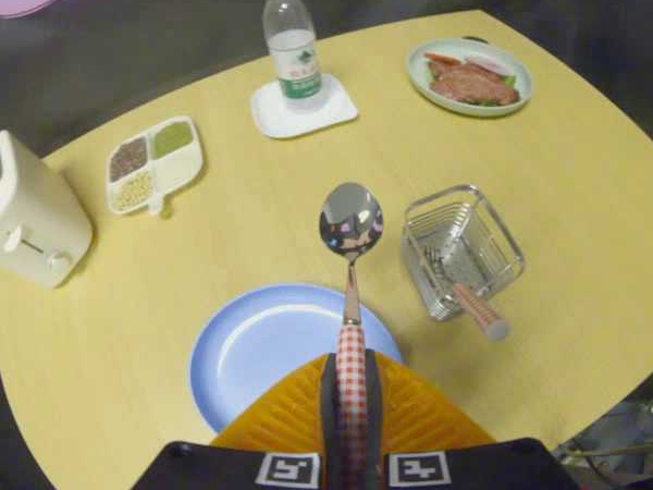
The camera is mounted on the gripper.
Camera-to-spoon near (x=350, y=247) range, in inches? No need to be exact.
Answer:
approx. 8 inches
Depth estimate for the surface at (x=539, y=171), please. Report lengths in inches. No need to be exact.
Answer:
approx. 16 inches
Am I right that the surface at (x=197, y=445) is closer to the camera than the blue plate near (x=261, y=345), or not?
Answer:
yes
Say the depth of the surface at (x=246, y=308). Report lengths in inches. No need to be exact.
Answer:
approx. 14 inches
